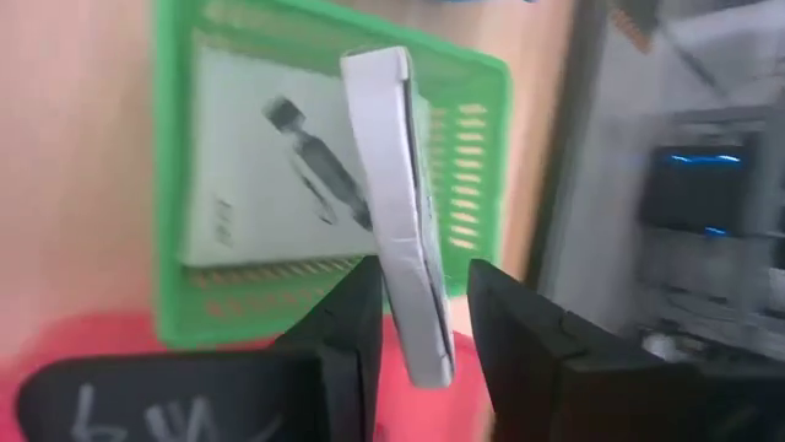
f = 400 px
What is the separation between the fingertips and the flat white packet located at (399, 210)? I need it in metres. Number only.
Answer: 0.033
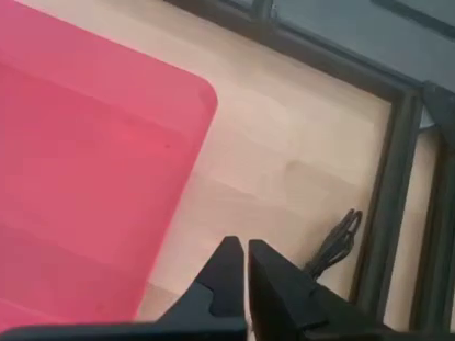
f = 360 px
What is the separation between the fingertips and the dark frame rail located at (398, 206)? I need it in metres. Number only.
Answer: 0.232
